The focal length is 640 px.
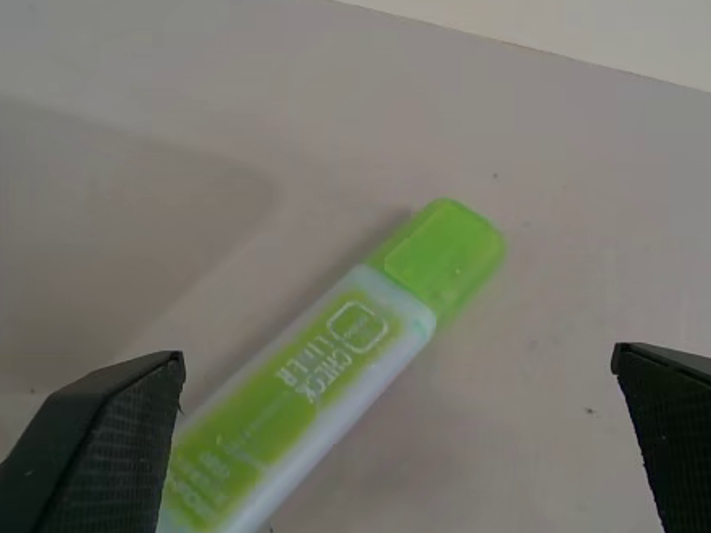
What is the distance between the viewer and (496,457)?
0.17 metres

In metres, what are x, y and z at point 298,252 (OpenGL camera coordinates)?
(-0.019, 0.004, -0.213)

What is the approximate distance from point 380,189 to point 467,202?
0.107ft

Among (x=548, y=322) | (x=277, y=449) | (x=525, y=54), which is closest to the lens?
(x=277, y=449)

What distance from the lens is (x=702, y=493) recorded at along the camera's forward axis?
3.05 inches

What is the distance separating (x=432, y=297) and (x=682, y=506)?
0.10 metres

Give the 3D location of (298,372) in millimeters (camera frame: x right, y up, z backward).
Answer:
(-14, -26, -155)

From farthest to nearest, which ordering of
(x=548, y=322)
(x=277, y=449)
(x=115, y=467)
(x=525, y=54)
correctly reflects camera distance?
1. (x=525, y=54)
2. (x=548, y=322)
3. (x=277, y=449)
4. (x=115, y=467)

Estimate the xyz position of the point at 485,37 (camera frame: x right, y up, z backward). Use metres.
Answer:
(0.065, 0.115, -0.331)

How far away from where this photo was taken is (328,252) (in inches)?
8.45

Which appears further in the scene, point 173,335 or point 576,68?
point 576,68

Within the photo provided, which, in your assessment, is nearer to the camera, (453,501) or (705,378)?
(705,378)

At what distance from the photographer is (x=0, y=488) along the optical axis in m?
0.06

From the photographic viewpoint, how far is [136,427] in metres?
0.08

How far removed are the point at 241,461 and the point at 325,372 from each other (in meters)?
0.03

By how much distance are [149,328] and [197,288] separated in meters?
0.02

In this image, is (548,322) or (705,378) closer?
(705,378)

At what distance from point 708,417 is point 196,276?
0.16 meters

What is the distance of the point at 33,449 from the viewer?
6.5 centimetres

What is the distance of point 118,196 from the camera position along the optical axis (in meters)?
0.22

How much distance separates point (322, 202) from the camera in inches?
9.06

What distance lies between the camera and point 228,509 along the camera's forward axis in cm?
13.3

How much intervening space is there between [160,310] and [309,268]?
49mm
